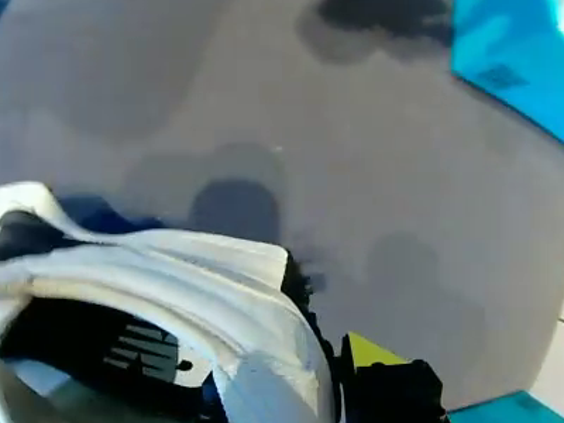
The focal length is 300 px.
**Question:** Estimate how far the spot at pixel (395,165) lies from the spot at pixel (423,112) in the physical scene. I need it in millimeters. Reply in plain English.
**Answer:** About 63 mm, straight-line.

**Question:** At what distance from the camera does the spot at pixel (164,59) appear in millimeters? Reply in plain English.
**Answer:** Estimated at 218 mm.

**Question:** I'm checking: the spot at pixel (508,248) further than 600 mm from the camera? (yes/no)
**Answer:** no

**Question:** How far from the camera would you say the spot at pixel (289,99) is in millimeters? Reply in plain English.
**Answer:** Depth: 233 mm.

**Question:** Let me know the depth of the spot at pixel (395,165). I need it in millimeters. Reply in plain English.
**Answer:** The spot at pixel (395,165) sits about 248 mm away.

